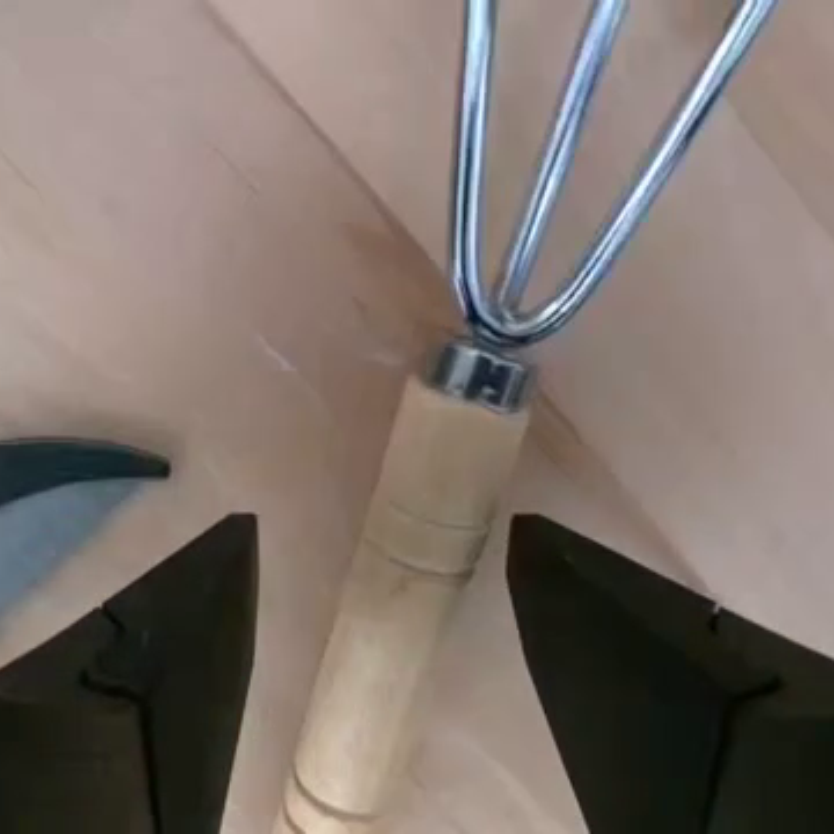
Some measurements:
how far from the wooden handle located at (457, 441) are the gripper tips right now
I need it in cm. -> 2.3
